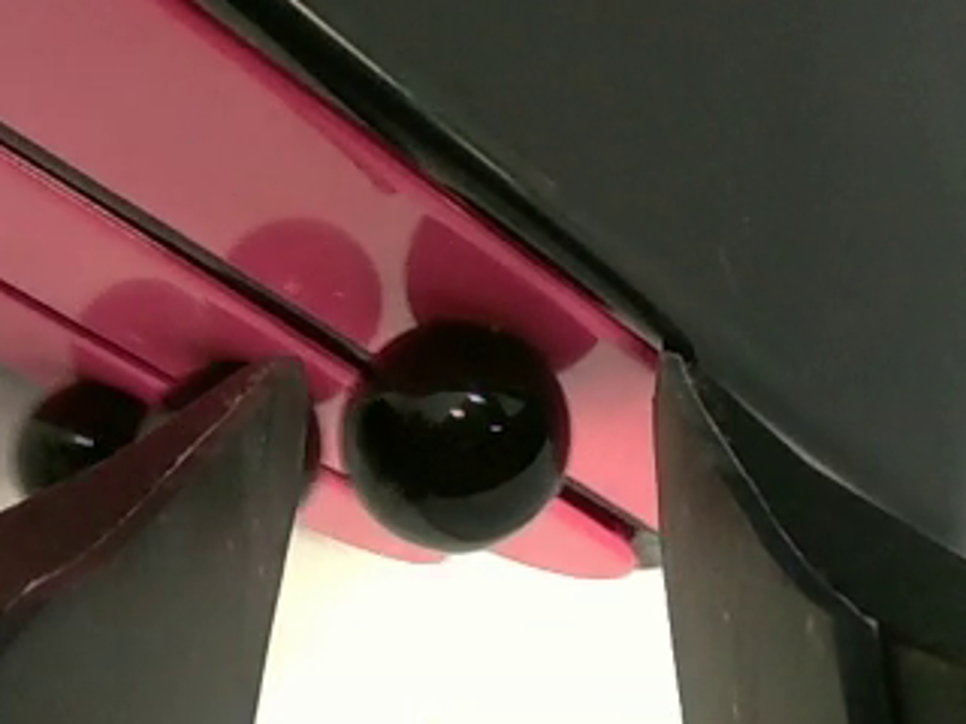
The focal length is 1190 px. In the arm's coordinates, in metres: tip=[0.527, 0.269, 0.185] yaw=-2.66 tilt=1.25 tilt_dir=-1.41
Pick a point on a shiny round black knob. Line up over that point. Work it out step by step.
Shiny round black knob: at (457, 429)
Spot straight below the gripper: (476, 390)
Offset right in the image ≈ -0.004 m
Offset up in the image ≈ -0.005 m
Image right, in the arm's axes = (cos(yaw), sin(yaw)) = (cos(-2.66), sin(-2.66)) = (-0.886, -0.463)
Image up, in the arm's axes = (-sin(yaw), cos(yaw)) = (0.463, -0.886)
Move = offset right × image right + offset up × image up = -0.004 × (-0.886, -0.463) + (-0.005) × (0.463, -0.886) = (0.001, 0.006) m
Target = tip + move = (0.527, 0.269) + (0.001, 0.006) = (0.528, 0.275) m
Distance to move = √(0.001² + 0.006²) = 0.006 m
Lined up already (within 0.02 m)? 0.006 < 0.02, so yes
